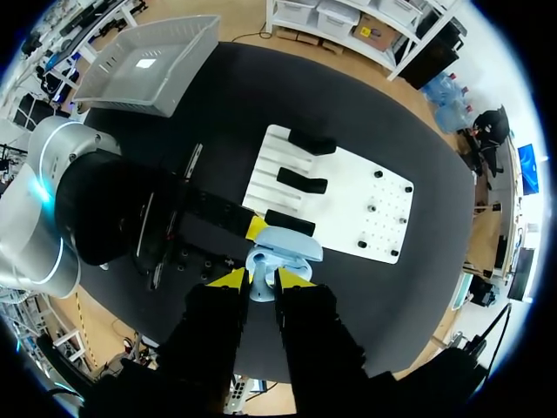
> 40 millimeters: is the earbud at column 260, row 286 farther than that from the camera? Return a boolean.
true
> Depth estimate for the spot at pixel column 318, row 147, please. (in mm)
The distance between the lens and the spot at pixel column 318, row 147 is 246 millimeters.
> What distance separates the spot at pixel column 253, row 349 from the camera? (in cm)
The estimated depth of the spot at pixel column 253, row 349 from the camera is 26.3 centimeters.
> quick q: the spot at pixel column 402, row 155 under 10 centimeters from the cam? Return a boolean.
false
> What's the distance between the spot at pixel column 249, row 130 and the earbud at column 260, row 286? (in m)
As the crow flies, the spot at pixel column 249, row 130 to the earbud at column 260, row 286 is 0.244 meters.
